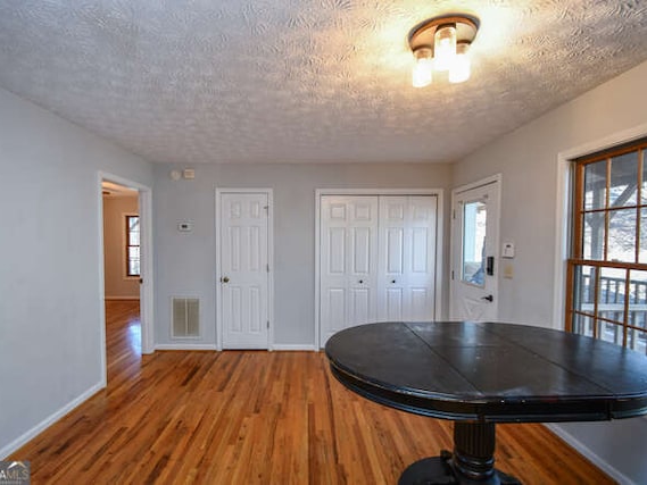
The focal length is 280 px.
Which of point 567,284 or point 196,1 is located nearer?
point 196,1

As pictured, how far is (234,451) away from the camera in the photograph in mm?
1876

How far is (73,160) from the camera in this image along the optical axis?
2310mm

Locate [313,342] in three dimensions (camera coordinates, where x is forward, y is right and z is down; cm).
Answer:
(358, -13, 126)

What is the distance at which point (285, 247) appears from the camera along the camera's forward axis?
3567mm

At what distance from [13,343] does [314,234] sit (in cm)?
267

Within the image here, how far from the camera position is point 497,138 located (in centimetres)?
263

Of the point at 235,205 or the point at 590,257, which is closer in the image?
the point at 590,257

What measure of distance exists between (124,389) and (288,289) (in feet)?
6.15

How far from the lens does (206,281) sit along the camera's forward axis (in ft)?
11.7

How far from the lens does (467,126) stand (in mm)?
2370

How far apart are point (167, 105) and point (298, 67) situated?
105 centimetres

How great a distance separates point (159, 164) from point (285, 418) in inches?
125

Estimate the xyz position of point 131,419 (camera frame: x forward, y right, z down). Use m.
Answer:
(2.20, -1.50, 1.38)

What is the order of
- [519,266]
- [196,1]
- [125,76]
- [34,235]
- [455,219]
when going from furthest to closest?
[455,219], [519,266], [34,235], [125,76], [196,1]

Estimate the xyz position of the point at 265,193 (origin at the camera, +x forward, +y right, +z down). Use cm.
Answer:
(354, -73, -61)

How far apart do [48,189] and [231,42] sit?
184cm

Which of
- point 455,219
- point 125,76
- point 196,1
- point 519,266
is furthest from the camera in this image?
point 455,219

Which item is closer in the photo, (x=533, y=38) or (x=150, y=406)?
(x=533, y=38)

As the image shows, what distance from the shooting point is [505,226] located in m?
2.54

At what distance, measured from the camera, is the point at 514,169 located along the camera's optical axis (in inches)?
95.9

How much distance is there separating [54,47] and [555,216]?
315 centimetres

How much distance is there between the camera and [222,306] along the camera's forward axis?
3560 millimetres
